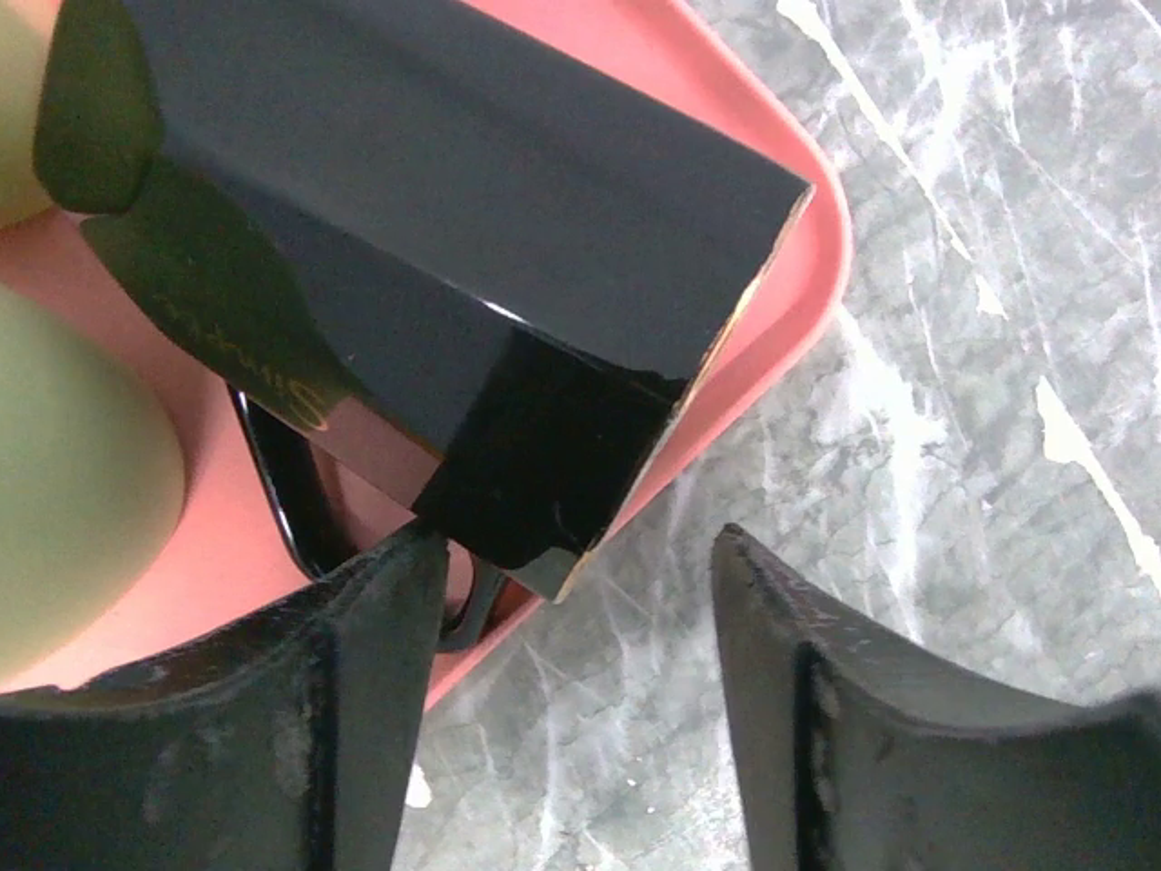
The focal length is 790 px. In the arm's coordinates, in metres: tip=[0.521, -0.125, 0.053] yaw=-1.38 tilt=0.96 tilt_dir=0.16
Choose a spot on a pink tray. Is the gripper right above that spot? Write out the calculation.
Pink tray: pixel (222, 572)
Spot straight below the gripper: (575, 532)
Error right in the image ≈ -0.081 m
Error up in the image ≈ -0.011 m
Image right, in the arm's axes = (cos(yaw), sin(yaw)) = (cos(-1.38), sin(-1.38)) = (0.190, -0.982)
Image up, in the arm's axes = (-sin(yaw), cos(yaw)) = (0.982, 0.190)
Move = error right × image right + error up × image up = -0.081 × (0.190, -0.982) + (-0.011) × (0.982, 0.190) = (-0.026, 0.077) m
Goal = tip + move = (0.521, -0.125) + (-0.026, 0.077) = (0.495, -0.048) m
Distance to move = √((-0.026)² + 0.077²) = 0.081 m
Lined up (within 0.02 m)? 0.081 ≥ 0.02, so no
